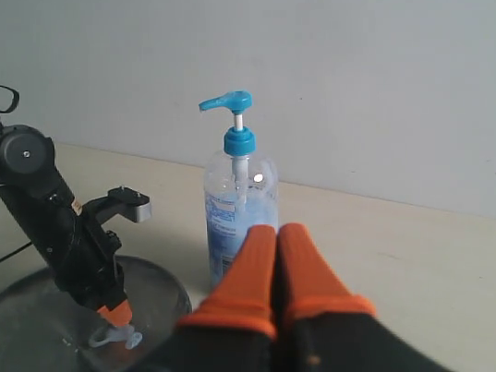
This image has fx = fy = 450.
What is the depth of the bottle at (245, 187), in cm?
52.4
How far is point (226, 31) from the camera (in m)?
0.739
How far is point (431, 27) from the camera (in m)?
0.627
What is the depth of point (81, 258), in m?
0.433
